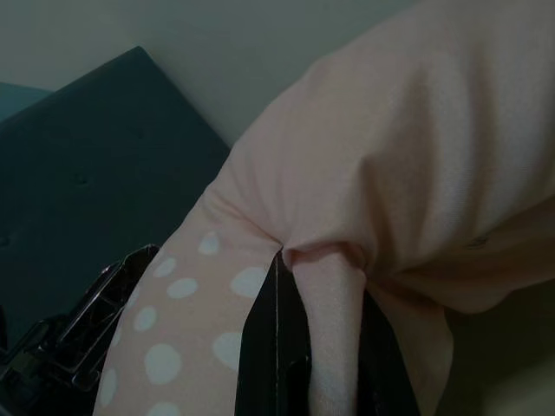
depth of point column 29, row 374: 17.7cm
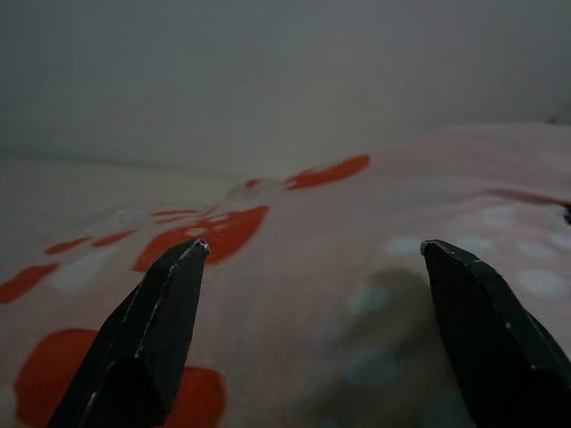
depth of point column 345, row 243: 12.1cm
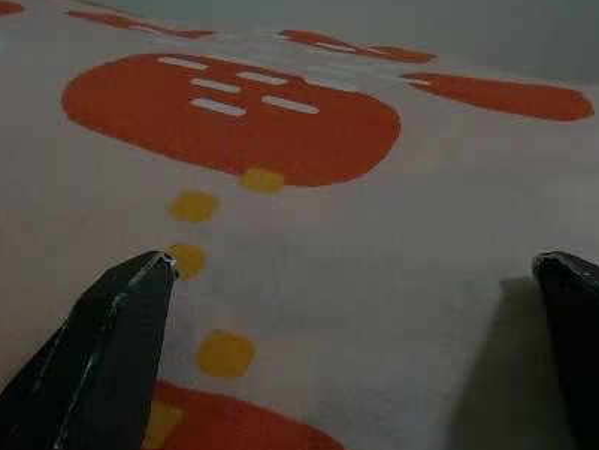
depth of point column 165, row 353: 10.6cm
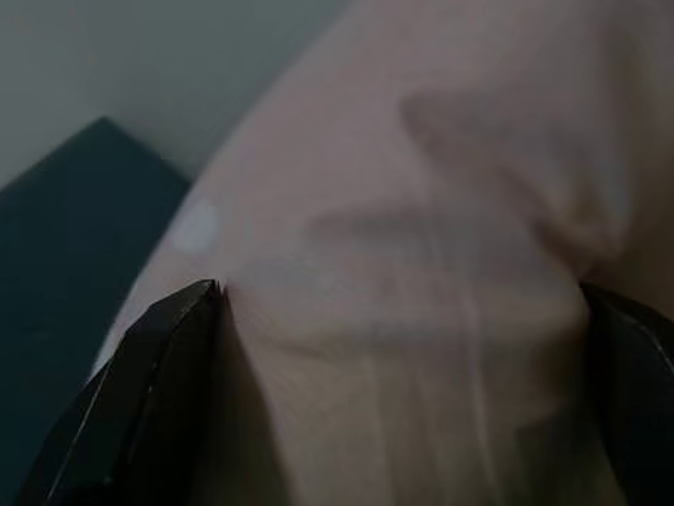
depth of point column 467, row 271: 9.0cm
